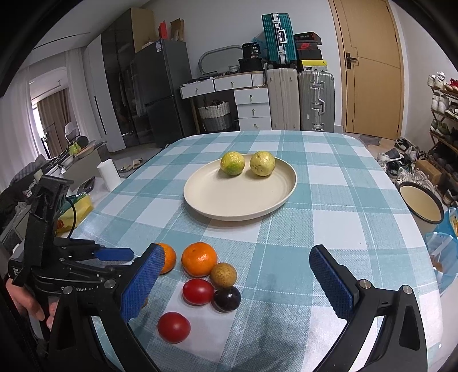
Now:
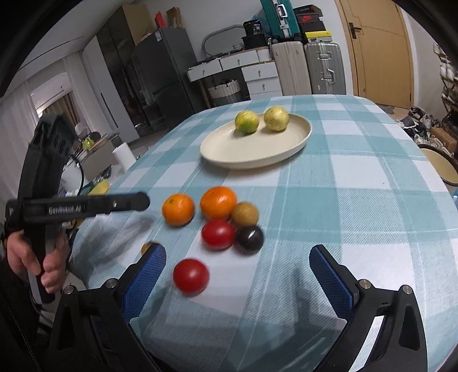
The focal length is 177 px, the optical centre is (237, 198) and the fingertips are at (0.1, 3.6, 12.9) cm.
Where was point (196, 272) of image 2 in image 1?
[178, 324]
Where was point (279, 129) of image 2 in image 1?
[264, 175]
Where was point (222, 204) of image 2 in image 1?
[203, 263]
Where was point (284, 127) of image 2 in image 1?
[269, 173]
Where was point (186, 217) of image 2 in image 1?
[168, 268]
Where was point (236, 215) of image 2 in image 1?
[216, 276]
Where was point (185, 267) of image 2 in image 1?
[169, 320]
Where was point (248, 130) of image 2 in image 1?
[233, 173]
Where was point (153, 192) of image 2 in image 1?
[135, 228]
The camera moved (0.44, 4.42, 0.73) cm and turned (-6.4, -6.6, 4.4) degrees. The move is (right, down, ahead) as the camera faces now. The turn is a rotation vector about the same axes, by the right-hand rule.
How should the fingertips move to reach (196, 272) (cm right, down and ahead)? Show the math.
In image 1: (178, 324)
Lens distortion: too large to triangulate
Depth by eye ≈ 12.9 cm
Right of the camera ≈ -3.3 cm
Down from the camera ≈ 5.9 cm
From the fingertips = (right, down, depth) - fingertips = (-3.3, 5.9, 12.9) - (0.1, 3.6, 12.9) = (-3.4, 2.3, 0.0) cm
Would closing now pinch that exact spot? no
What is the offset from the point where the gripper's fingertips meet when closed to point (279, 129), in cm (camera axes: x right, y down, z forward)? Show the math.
In image 1: (264, 175)
Lens distortion: too large to triangulate
Depth by eye ≈ 30.2 cm
Right of the camera ≈ 7.8 cm
Down from the camera ≈ -12.8 cm
From the fingertips = (right, down, depth) - fingertips = (7.8, -12.8, 30.2) - (0.1, 3.6, 12.9) = (7.7, -16.4, 17.3) cm
Would closing now pinch that exact spot? no
